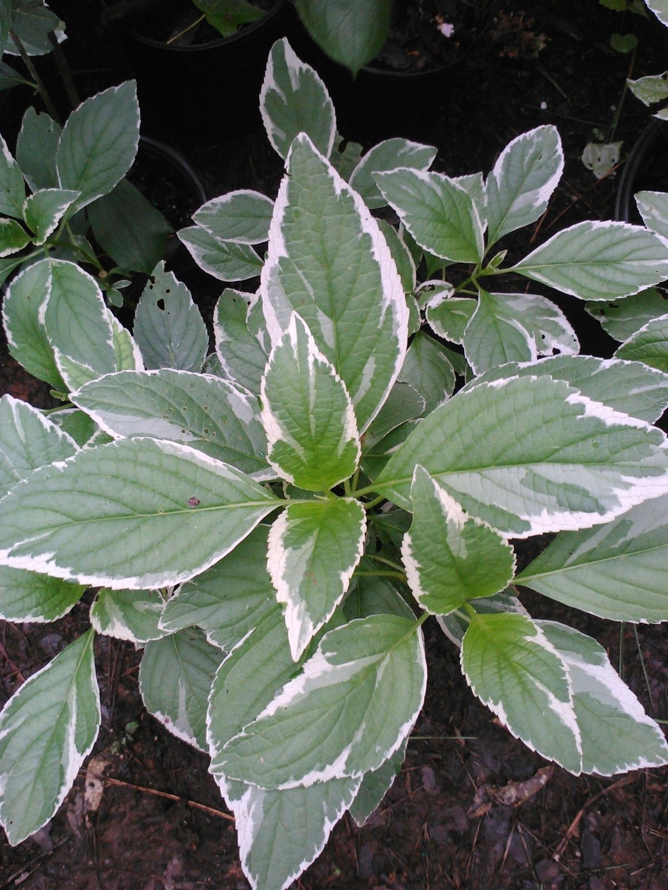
Input: Looking at the picture, what's the actual width of the twig on ground near [163, 795]? Answer in m. Answer in a sentence.
Output: It's about 0.003m across.
Input: Of the twig on ground near [163, 795] and the hydrangea leaf near [336, 278], which lies nearer to the camera? Answer in a sentence.
Output: The hydrangea leaf is closer to the camera.
